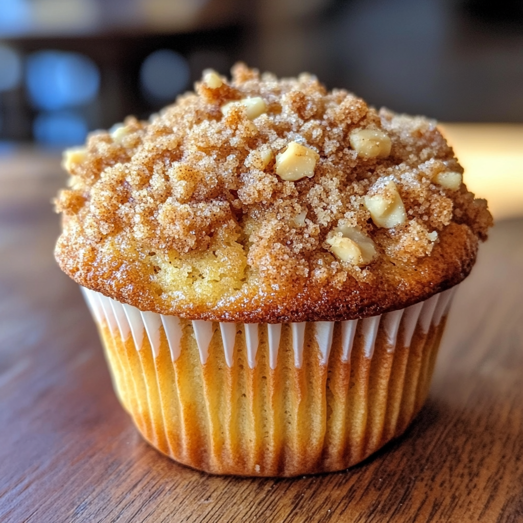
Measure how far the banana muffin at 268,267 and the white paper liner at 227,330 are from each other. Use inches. 0.6
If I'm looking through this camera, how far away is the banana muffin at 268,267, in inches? 6.1
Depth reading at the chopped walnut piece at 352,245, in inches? 6.1
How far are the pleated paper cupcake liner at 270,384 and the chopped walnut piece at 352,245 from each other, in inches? 1.3
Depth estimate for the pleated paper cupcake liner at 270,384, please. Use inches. 6.6
